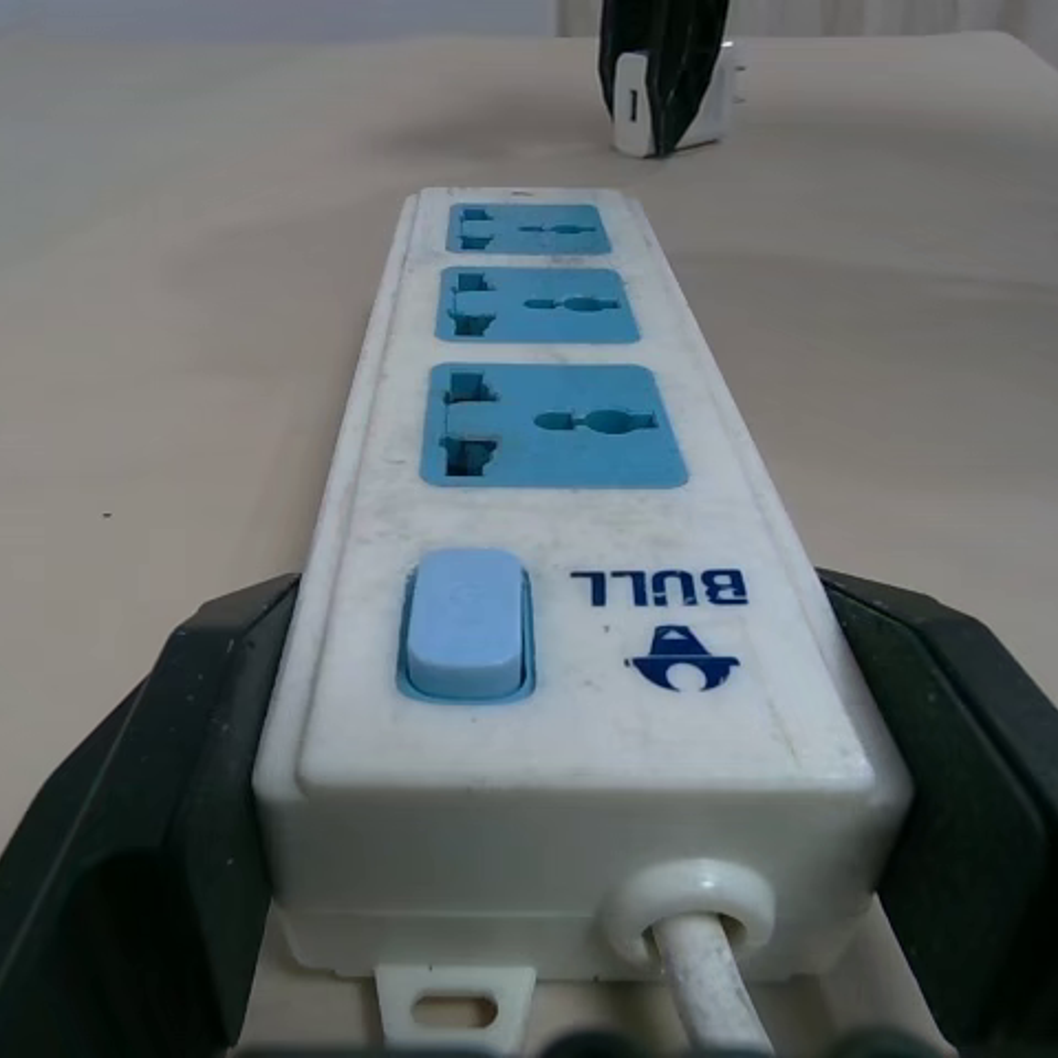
| gripper opening for the blue switch at (468,627) (mm) | 12 |
| less depth (the charger at (633,106) vs the blue switch at (468,627)) | blue switch |
